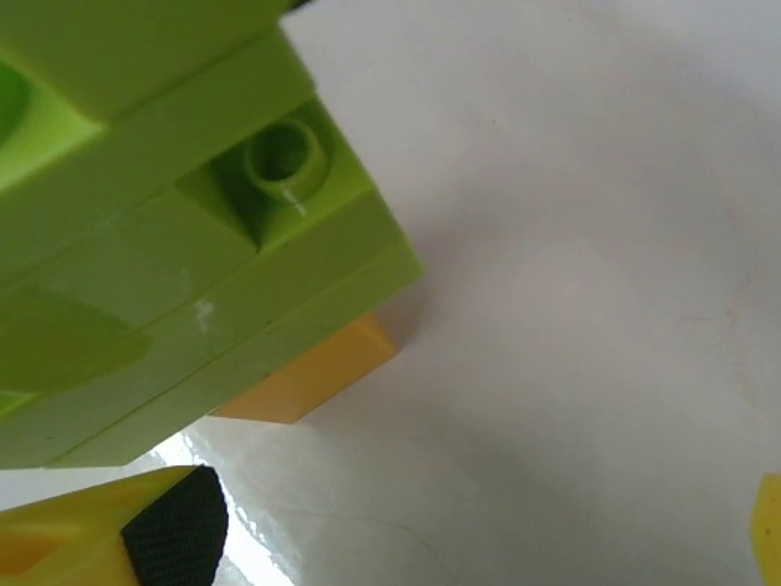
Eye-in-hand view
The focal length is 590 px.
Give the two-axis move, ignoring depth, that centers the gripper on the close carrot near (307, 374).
Left: 37 mm, up: 2 mm.
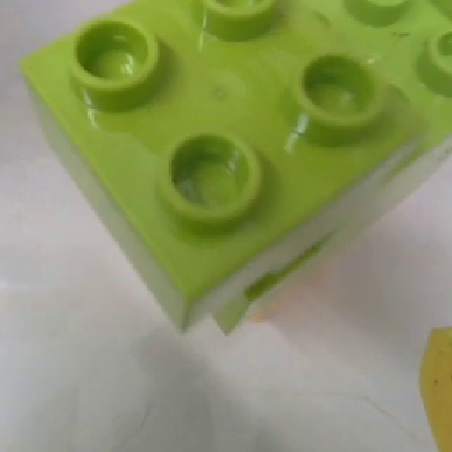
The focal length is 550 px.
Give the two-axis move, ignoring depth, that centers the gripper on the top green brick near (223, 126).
Right: 4 mm, up: 49 mm.
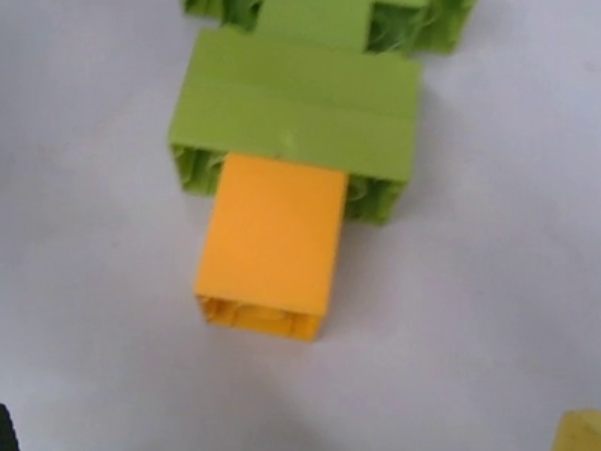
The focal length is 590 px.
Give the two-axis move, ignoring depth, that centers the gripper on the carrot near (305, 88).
Right: 6 mm, up: 33 mm.
